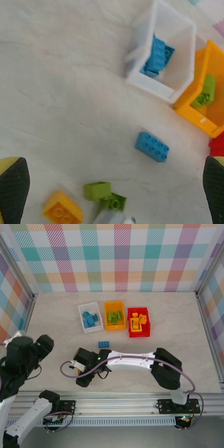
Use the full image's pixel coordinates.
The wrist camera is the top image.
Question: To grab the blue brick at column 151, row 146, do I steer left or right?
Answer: Right

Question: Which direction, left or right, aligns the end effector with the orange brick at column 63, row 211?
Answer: Left

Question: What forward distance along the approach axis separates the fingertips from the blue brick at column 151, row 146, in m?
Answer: 0.288 meters

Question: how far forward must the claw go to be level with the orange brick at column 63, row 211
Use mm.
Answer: 158 millimeters

